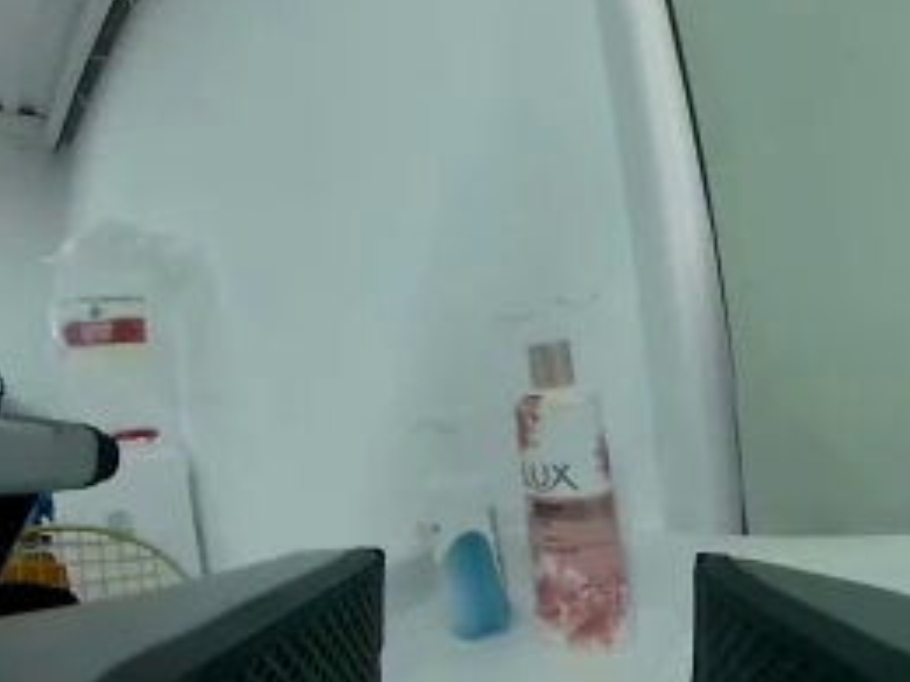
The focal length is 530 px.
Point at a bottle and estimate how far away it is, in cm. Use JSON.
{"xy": [565, 515], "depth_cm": 33.6}
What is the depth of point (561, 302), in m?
0.455
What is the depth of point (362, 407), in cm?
62.2
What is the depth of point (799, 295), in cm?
47.4
